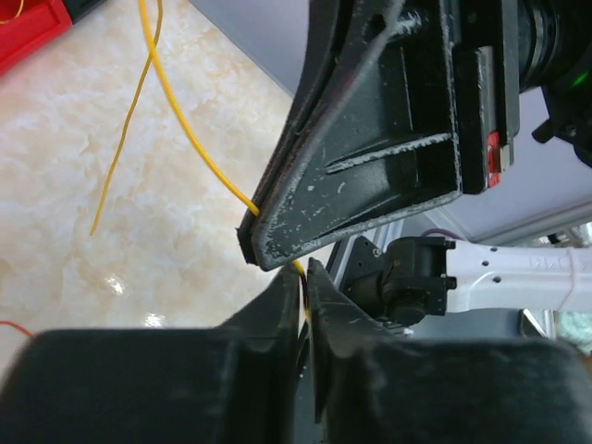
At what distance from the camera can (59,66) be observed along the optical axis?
1.227ft

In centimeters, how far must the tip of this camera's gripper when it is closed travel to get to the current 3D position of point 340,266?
35.8

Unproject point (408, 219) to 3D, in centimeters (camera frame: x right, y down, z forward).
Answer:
(19.3, -0.5, 64.6)

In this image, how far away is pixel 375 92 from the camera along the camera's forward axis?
12.0 centimetres

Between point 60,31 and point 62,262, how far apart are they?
0.236 metres

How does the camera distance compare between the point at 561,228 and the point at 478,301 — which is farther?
the point at 561,228

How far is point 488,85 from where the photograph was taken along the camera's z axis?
0.120 metres

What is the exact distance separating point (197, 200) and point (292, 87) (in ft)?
0.929

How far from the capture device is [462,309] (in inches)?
14.44

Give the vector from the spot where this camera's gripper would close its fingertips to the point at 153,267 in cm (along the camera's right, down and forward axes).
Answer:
(-14.7, 2.6, 20.7)

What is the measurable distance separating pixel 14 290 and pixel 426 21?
34.0cm

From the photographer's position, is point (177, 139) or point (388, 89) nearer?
point (388, 89)

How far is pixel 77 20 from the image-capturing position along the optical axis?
0.375m

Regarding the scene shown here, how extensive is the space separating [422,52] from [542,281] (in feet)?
1.015

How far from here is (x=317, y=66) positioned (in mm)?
125

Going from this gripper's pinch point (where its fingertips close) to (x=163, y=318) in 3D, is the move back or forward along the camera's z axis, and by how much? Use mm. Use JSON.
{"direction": "forward", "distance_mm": 196}

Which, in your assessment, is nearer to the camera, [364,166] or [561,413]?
[561,413]

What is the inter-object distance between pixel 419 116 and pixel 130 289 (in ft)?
1.008

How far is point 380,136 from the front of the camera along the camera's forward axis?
4.92 inches

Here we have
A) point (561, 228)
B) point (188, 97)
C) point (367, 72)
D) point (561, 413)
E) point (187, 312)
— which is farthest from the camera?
point (561, 228)

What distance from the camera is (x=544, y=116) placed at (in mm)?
537

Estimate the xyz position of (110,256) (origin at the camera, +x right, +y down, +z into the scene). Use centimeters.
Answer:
(-17.8, 3.2, 33.7)

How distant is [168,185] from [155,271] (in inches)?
3.90

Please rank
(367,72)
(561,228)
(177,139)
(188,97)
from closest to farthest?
(367,72) < (177,139) < (188,97) < (561,228)

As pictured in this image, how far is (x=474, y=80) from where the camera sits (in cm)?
11.6

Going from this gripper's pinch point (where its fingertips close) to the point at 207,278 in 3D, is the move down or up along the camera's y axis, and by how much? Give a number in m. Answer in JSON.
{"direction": "down", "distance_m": 0.041}

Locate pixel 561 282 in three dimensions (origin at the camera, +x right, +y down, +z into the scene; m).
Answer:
(0.242, 0.056, 0.333)
